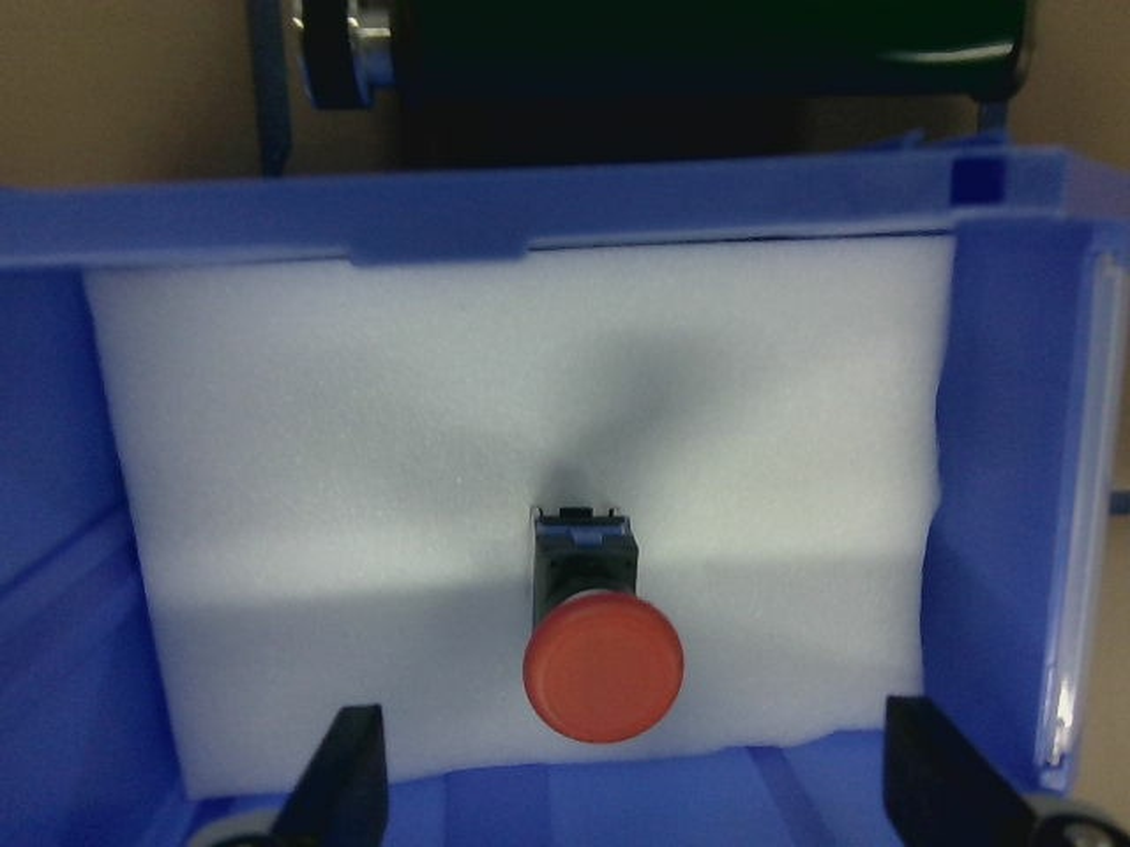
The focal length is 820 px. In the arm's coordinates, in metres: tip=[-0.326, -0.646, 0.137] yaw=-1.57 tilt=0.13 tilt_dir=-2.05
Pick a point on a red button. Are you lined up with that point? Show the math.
Red button: pixel (602, 671)
Going straight down, the gripper lands at: (604, 650)
Offset right in the image ≈ 0.000 m
Offset up in the image ≈ -0.006 m
Image right, in the arm's axes = (cos(yaw), sin(yaw)) = (cos(-1.57), sin(-1.57)) = (0.001, -1.000)
Image up, in the arm's axes = (-sin(yaw), cos(yaw)) = (1.000, 0.001)
Move = offset right × image right + offset up × image up = 0.000 × (0.001, -1.000) + (-0.006) × (1.000, 0.001) = (-0.006, 0.000) m
Goal = tip + move = (-0.326, -0.646) + (-0.006, 0.000) = (-0.332, -0.646) m
Length of the move = √((-0.006)² + 0.000²) = 0.006 m
Lined up (within 0.02 m)? 0.006 < 0.02, so yes
